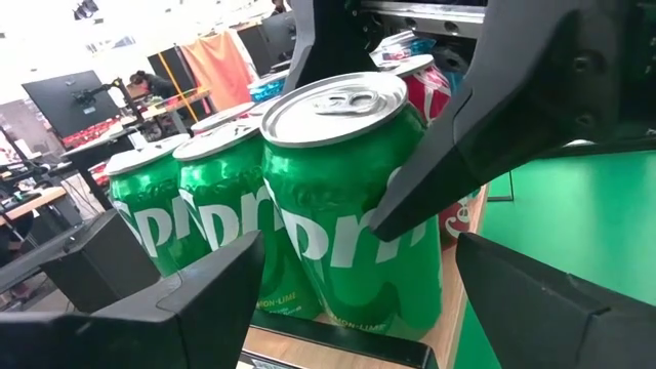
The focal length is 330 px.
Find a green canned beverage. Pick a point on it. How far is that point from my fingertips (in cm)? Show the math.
Where the fingertips would meet: pixel (361, 245), depth ≈ 11.0 cm
Green canned beverage: pixel (343, 205), depth ≈ 11.6 cm
Forward = object depth - fingertip depth = 11.6 - 11.0 = 0.6 cm
Right of the fingertips ≈ -0.6 cm
Down from the fingertips ≈ -1.3 cm
Distance = √(forward² + right² + down²) = √(0.6² + (-0.6)² + (-1.3)²) = 1.6 cm
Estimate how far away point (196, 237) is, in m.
0.202
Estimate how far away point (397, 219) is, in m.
0.103
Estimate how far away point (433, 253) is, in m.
0.151
